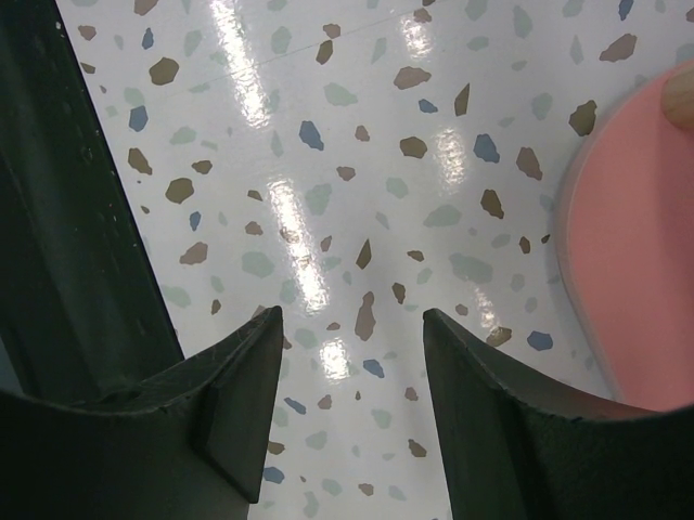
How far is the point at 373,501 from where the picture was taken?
0.286 meters

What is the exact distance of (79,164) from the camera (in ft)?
0.858

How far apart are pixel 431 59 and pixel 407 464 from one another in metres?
0.252

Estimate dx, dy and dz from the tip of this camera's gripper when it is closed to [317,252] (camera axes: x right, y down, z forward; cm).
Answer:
(-2.2, -2.6, 11.4)

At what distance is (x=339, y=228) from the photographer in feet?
0.853

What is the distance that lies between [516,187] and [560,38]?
0.085 meters

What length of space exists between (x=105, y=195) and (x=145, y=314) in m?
0.079

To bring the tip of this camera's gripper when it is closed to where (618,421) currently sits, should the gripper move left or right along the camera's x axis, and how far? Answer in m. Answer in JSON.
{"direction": "right", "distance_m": 0.028}

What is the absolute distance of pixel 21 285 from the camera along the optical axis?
272 millimetres

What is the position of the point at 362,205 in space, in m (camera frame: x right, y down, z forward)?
(0.004, -0.037, 0.257)

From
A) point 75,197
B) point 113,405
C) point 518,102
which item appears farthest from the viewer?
point 75,197

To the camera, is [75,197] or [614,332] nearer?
[614,332]

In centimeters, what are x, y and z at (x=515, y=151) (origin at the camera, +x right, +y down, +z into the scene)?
(9.3, -6.7, 24.6)

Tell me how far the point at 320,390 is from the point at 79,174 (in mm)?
203

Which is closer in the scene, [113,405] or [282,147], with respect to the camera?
[113,405]

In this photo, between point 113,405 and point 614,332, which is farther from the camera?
point 614,332

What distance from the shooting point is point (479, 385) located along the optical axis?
0.268 feet

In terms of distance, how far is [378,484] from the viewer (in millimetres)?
283

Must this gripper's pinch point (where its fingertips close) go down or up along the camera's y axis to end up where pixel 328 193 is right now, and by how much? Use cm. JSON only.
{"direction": "up", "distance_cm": 6.2}

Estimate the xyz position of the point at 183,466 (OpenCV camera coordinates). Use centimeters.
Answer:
(-2.8, 3.2, 6.8)

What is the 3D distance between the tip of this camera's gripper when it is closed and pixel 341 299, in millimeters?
117

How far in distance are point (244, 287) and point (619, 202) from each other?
0.218m

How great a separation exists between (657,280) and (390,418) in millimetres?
173

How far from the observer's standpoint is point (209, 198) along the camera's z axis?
0.263 metres

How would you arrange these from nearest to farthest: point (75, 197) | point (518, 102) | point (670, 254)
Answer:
point (670, 254) → point (518, 102) → point (75, 197)

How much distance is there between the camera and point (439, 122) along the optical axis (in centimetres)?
24.7

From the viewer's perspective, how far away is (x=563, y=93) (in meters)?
0.239
